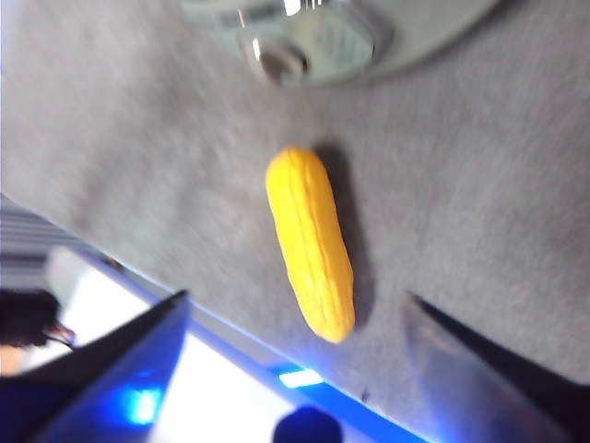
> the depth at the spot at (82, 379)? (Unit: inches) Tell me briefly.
The distance from the camera to the spot at (82, 379) is 2.5 inches.
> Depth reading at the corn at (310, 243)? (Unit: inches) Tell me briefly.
The distance from the camera to the corn at (310, 243) is 10.7 inches.
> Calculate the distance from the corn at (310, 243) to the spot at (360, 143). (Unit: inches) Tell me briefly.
The distance from the corn at (310, 243) to the spot at (360, 143) is 3.2 inches.
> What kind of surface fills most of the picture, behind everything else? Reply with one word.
Tabletop
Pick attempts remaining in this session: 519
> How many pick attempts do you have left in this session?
519 pick attempts
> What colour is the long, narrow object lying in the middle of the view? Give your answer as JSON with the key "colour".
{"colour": "yellow"}
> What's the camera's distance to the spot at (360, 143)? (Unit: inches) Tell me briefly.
In this image, the depth of the spot at (360, 143) is roughly 11.6 inches.
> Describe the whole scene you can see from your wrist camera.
A long, bumpy object that looks like a toy ear of corn lies on a flat grey surface, with part of a rounded, shiny greenish-grey item at the top edge. Two blurry dark gripper fingers reach in from the bottom corners. Beyond the surface's edge at the lower left are a bright white area and a glowing blue light.
